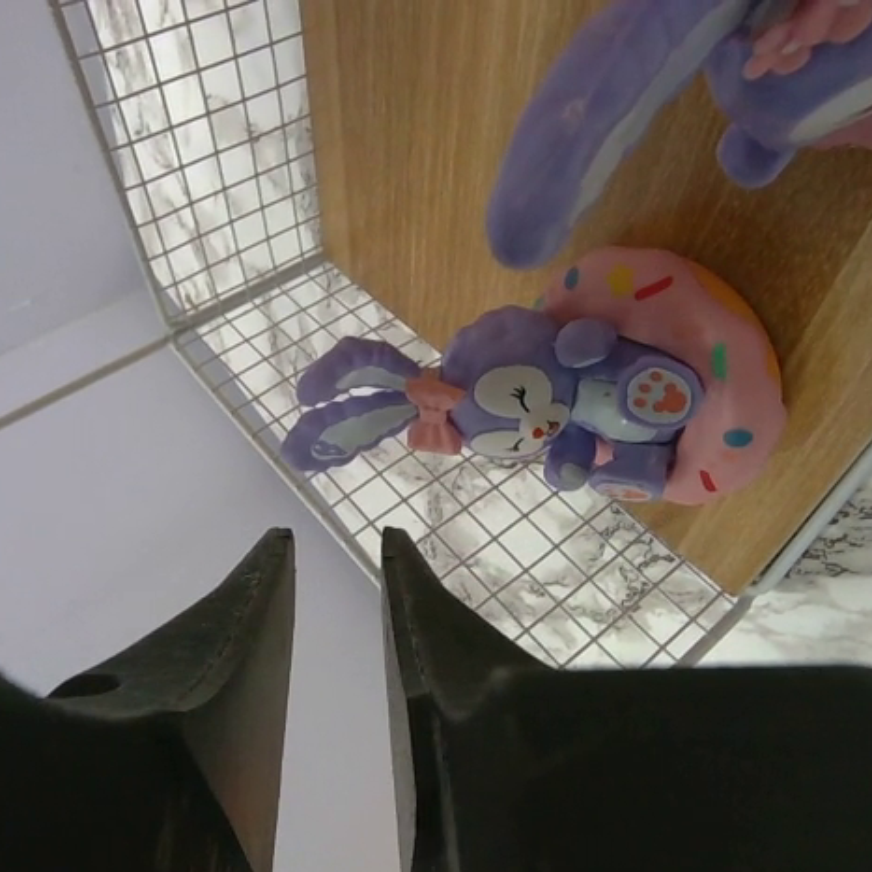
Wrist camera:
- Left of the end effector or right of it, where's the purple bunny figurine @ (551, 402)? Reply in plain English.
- Confirmed: right.
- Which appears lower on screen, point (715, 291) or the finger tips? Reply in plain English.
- The finger tips are lower in the image.
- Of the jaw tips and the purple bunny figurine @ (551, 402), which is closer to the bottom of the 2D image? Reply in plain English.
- The jaw tips are closer to the bottom edge than the purple bunny figurine @ (551, 402).
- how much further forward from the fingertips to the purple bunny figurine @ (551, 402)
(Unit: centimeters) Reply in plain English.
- About 2.6 cm along the axis.
